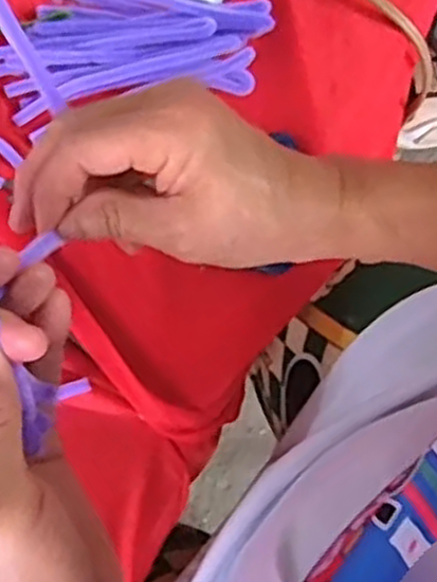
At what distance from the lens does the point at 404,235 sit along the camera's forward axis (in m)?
0.326

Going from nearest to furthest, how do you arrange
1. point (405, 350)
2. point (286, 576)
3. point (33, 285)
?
point (33, 285)
point (286, 576)
point (405, 350)

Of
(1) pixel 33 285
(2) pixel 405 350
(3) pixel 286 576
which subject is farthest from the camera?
(2) pixel 405 350

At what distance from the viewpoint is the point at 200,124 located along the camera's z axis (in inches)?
11.25

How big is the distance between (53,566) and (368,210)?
0.569ft

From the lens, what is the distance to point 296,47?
49.0 cm

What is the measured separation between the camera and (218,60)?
483 mm

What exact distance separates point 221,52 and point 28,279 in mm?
259

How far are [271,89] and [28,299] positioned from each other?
262 millimetres

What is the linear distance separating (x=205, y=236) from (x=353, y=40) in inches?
10.12

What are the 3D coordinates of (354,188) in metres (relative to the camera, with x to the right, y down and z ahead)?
(0.054, -0.041, 0.318)

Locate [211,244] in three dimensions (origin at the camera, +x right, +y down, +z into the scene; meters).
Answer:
(-0.003, -0.018, 0.305)

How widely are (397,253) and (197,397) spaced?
15.5cm

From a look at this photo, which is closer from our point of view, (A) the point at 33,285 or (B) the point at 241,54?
(A) the point at 33,285

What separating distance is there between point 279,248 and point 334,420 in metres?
0.174

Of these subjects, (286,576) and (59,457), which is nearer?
(59,457)

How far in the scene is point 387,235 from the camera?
0.325 m

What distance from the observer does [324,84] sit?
47.7 centimetres

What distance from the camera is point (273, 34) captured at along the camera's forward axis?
1.630 feet

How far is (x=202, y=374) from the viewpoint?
44.7 centimetres

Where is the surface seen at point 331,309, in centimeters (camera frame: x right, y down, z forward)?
(6.7, 1.0, 48.7)

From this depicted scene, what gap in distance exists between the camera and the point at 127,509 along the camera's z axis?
0.424m
